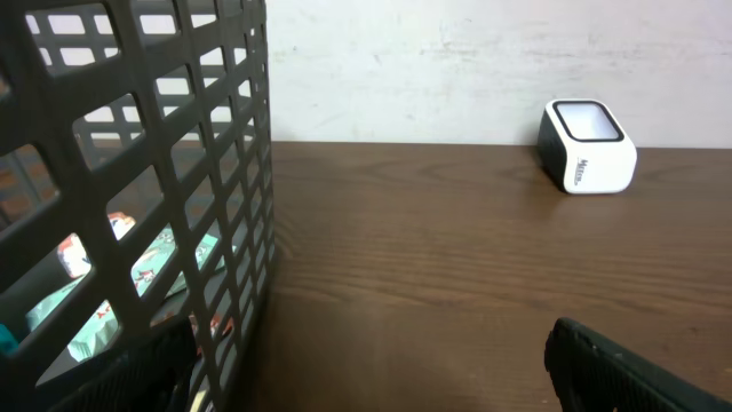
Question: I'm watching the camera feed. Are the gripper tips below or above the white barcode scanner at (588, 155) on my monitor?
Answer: In the image, the gripper tips are below the white barcode scanner at (588, 155).

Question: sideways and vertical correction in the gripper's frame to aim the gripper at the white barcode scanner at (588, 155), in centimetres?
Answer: It's 26.3 cm to the right and 6.7 cm down in the gripper's frame.

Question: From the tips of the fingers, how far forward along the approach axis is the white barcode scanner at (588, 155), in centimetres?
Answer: Around 35.5 cm to go.

